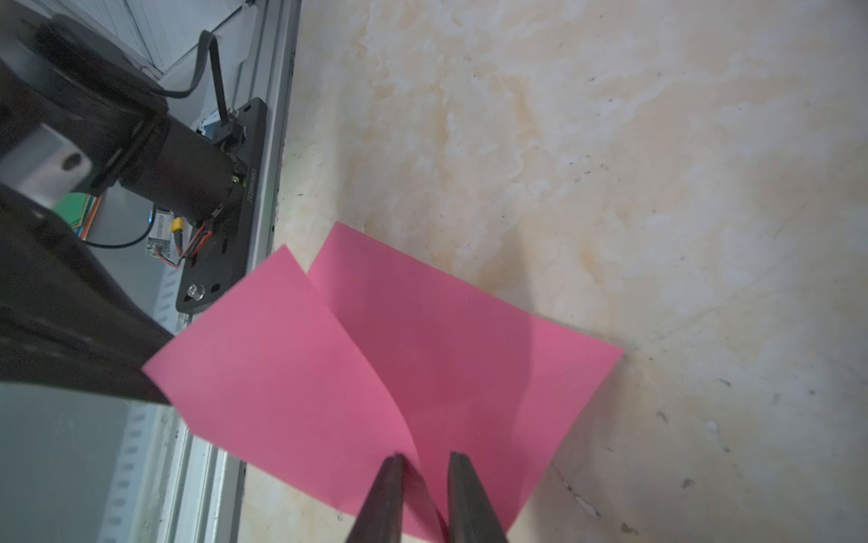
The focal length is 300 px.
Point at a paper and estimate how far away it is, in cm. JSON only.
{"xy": [486, 383], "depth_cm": 13.5}
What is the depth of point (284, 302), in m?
0.08
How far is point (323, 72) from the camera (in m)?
0.28
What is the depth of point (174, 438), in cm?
21.8
